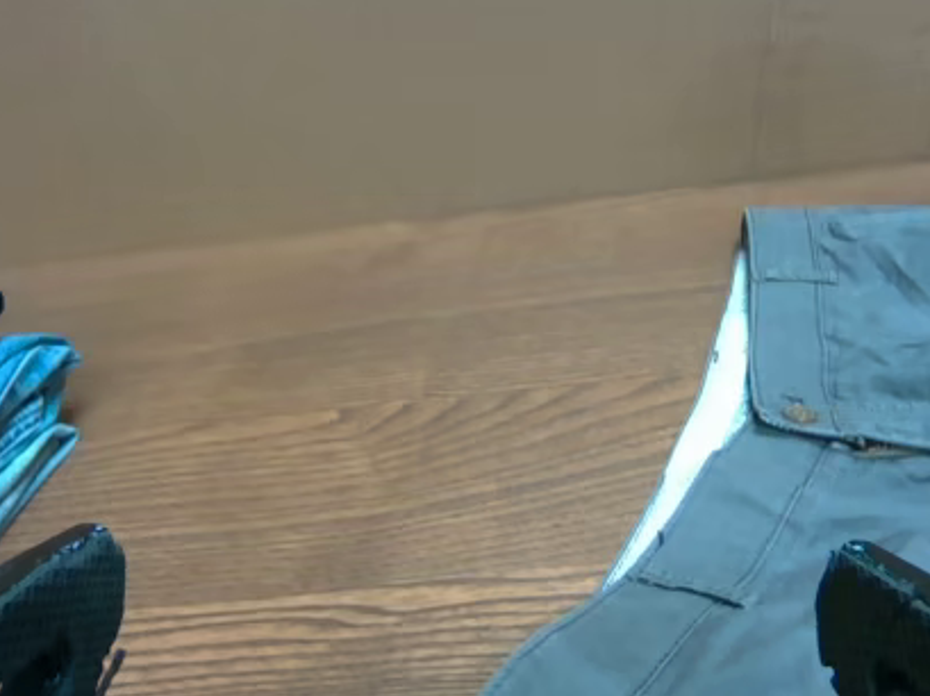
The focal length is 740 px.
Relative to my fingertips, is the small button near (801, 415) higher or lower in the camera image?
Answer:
Higher.
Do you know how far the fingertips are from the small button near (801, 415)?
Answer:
30.5 cm.
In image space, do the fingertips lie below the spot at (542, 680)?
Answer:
No.
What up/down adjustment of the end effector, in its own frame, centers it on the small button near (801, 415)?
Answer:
Down: 13.1 cm.
